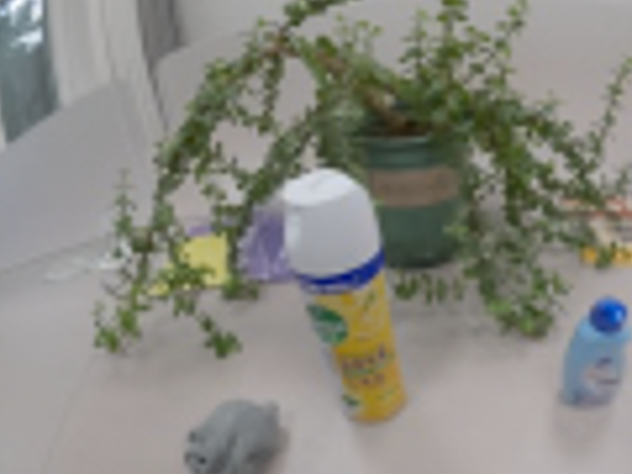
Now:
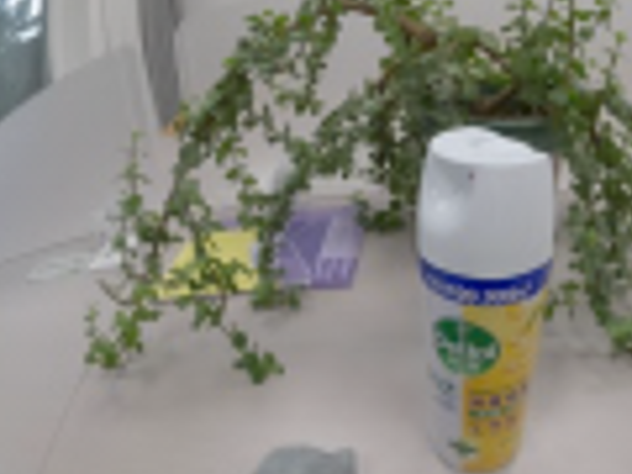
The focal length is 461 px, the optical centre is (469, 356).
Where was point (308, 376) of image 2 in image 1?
[261, 351]
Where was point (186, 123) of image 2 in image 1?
[161, 158]
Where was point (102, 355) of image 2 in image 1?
[106, 340]
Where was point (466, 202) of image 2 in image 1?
[302, 228]
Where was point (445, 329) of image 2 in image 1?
[311, 312]
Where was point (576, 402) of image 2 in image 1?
[461, 370]
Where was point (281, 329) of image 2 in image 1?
[244, 315]
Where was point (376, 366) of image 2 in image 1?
[309, 342]
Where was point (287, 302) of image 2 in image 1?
[249, 294]
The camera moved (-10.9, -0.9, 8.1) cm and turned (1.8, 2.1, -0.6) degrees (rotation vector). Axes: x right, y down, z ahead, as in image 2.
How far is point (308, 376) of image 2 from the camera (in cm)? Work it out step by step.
In image 1: (261, 351)
Lens distortion: too large to triangulate
Estimated depth ≈ 37.2 cm
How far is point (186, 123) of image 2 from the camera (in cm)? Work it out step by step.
In image 1: (161, 158)
Lens distortion: too large to triangulate
Estimated depth ≈ 30.6 cm
